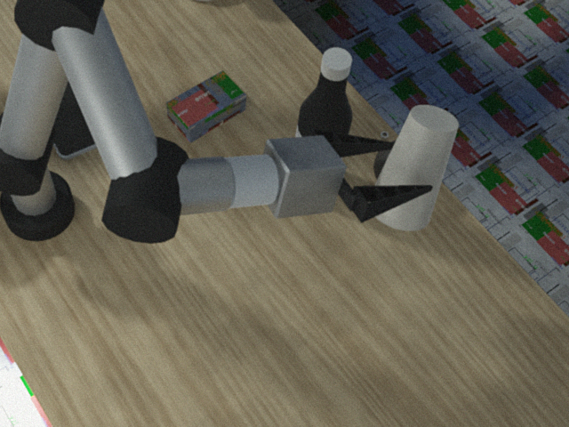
the box at (206, 106) depth estimate = 1032 mm
the spot at pixel (212, 239) depth (from camera) = 975 mm
real distance the cup at (419, 164) to the box at (206, 106) = 350 mm
lens-to-cup at (419, 164) distance = 782 mm
viewer distance to the spot at pixel (146, 116) = 673 mm
